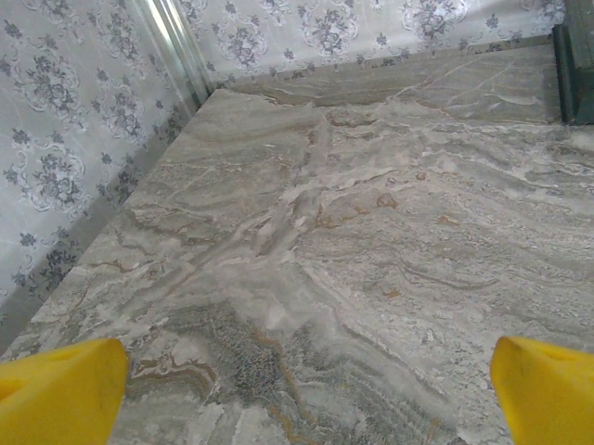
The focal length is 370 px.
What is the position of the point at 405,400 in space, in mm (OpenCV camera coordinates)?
(46, 78, 159)

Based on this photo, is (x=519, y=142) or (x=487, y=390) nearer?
(x=487, y=390)

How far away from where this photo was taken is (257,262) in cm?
23.9

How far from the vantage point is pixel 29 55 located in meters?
0.311

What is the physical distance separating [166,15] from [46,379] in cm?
48.8

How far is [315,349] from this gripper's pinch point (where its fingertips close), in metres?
0.098

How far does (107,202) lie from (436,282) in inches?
13.57

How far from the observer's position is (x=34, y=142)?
0.315 meters

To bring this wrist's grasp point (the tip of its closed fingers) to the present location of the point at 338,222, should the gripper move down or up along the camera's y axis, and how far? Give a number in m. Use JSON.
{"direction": "up", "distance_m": 0.035}

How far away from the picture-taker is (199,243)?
0.267 metres

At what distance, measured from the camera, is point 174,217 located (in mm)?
298

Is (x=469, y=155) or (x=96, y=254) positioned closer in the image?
(x=469, y=155)

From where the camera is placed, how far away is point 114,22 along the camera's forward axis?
0.396 m

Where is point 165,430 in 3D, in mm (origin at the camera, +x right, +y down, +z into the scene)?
(-66, 101, 175)

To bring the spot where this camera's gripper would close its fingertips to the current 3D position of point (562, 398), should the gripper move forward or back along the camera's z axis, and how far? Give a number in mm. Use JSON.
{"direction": "back", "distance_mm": 24}

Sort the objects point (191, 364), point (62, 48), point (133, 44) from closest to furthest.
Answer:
point (191, 364) < point (62, 48) < point (133, 44)

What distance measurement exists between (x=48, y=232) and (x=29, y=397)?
319mm

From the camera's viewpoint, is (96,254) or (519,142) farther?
(96,254)

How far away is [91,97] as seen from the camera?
36.8 centimetres

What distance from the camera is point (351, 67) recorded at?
440mm

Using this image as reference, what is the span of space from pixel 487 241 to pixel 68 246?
35.7 cm

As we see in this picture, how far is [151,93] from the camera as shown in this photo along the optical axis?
0.452 meters

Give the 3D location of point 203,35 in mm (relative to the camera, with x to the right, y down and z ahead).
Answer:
(-127, -244, 471)

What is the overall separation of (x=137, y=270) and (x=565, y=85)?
0.343 metres

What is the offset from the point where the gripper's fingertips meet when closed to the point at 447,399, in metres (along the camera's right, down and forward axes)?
(0.062, 0.041, 0.062)

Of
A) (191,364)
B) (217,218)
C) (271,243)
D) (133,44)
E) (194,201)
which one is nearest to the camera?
(191,364)

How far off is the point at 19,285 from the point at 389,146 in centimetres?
32.9
